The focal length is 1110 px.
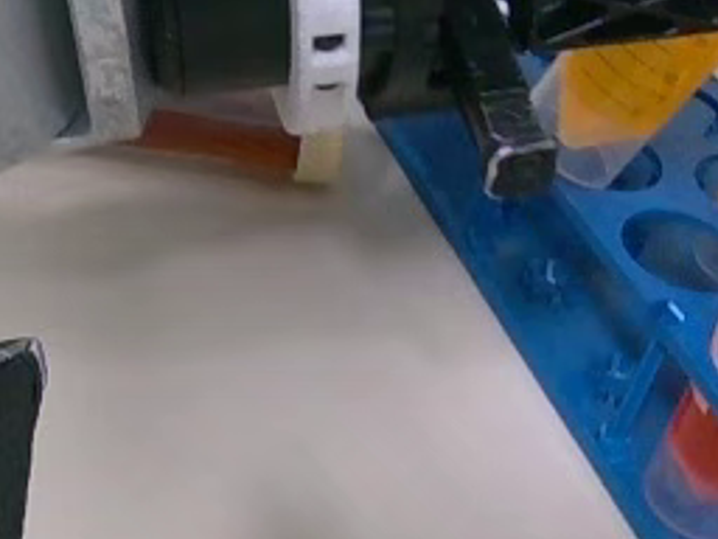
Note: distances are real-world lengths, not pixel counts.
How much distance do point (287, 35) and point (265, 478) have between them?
9.0 cm

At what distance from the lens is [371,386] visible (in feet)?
0.834

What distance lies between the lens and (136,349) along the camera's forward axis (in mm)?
248

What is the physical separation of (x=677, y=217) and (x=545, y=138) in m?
0.080

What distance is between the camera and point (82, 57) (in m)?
0.180

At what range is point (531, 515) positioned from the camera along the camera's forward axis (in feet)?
0.765

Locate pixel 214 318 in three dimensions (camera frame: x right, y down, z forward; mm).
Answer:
(-34, 12, 261)

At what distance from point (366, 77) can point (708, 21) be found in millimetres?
62

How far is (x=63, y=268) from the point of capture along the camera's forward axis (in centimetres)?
26.4

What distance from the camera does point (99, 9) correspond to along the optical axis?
174 millimetres

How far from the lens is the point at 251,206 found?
0.296 m

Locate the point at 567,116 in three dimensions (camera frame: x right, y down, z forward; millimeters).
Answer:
(45, -33, 249)

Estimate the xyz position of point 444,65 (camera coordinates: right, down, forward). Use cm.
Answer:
(1.5, -3.5, 19.7)

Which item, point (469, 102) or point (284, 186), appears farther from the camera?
point (284, 186)

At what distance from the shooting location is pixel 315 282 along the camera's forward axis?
27.8 centimetres

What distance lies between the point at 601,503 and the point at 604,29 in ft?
0.327

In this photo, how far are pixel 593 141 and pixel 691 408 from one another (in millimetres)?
64

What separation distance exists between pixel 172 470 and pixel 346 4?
9.9cm

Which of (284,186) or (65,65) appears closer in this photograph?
(65,65)

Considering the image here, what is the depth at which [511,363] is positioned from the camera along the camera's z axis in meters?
0.269
